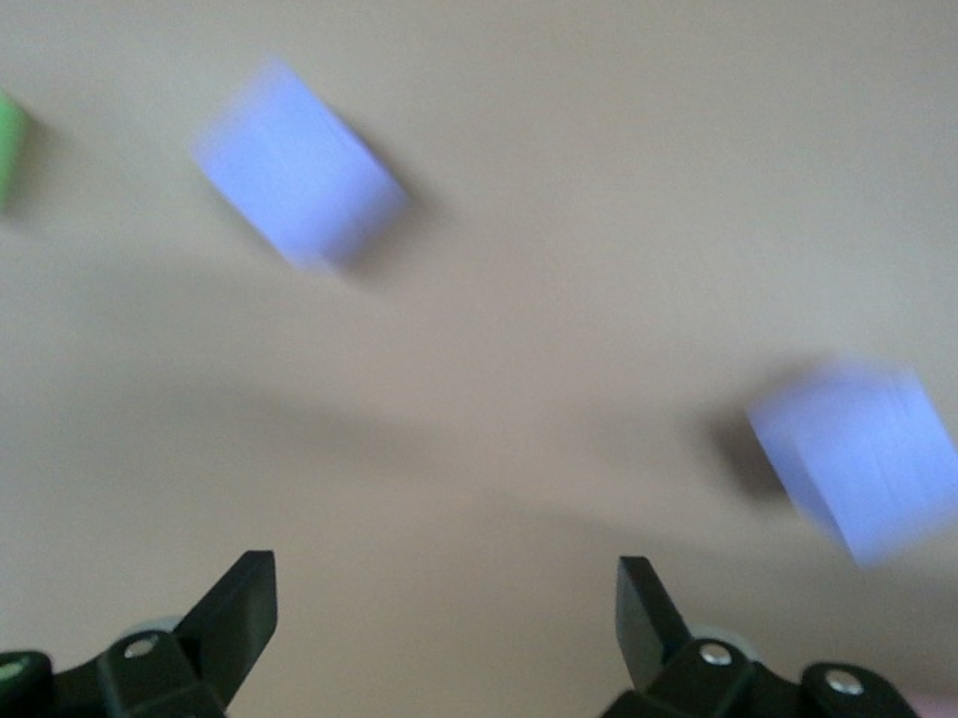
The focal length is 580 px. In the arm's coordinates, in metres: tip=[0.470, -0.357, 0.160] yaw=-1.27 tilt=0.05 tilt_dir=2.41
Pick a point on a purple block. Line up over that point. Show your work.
Purple block: at (280, 156)
Spot straight below the gripper: (477, 442)
Error right in the image ~ -0.081 m
Error up in the image ~ 0.145 m
Image right, in the arm's axes = (cos(yaw), sin(yaw)) = (cos(-1.27), sin(-1.27)) = (0.296, -0.955)
Image up, in the arm's axes = (-sin(yaw), cos(yaw)) = (0.955, 0.296)
Move = error right * image right + error up * image up = -0.081 * (0.296, -0.955) + 0.145 * (0.955, 0.296) = (0.114, 0.120) m
Target = tip + move = (0.470, -0.357) + (0.114, 0.120) = (0.584, -0.237) m
Distance to move = sqrt(0.114**2 + 0.120**2) = 0.166 m
Lined up before the move (within 0.02 m)? 0.166 >= 0.02, so no
